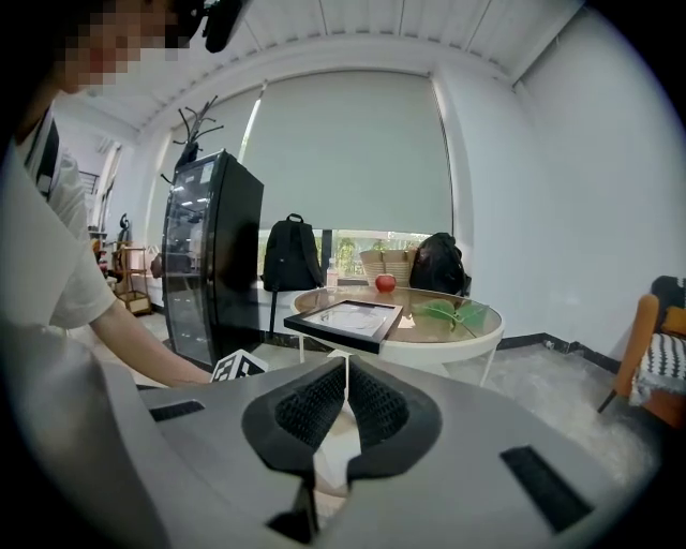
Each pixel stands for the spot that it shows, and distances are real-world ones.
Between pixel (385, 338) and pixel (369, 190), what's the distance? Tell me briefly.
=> 1126 mm
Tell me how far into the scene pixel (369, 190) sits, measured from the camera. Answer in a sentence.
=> The depth is 1080 mm.
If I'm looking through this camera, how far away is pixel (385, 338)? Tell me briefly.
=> Looks like 208 mm.
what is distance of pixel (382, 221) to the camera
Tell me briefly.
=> Estimated at 1092 mm.
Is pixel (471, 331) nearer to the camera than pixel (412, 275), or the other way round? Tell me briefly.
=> pixel (471, 331)
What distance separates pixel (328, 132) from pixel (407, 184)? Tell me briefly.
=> Around 779 mm.
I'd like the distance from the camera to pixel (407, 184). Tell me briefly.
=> Depth: 1055 mm.
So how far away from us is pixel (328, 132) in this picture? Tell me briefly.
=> 1062 mm or so.
